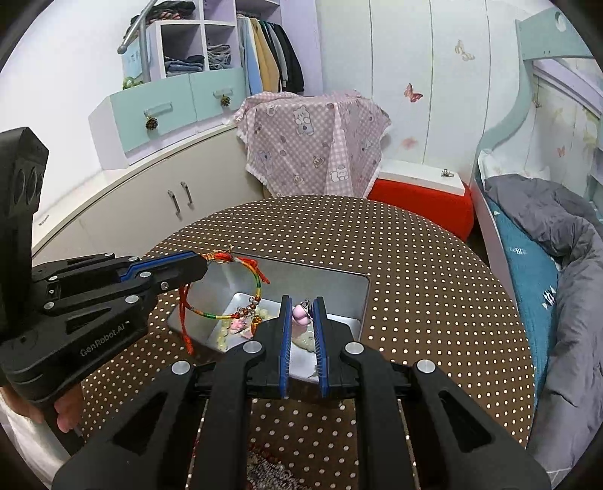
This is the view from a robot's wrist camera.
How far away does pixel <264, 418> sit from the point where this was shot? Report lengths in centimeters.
15.0
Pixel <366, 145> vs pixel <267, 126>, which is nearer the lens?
pixel <267, 126>
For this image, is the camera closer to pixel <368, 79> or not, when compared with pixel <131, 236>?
No.
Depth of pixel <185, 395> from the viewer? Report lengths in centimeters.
5.0
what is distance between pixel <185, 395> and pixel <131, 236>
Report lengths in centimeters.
78.4
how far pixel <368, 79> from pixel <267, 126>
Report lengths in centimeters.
82.3
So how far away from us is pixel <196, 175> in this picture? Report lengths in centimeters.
82.1
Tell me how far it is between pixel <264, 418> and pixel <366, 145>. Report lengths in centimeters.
125.3
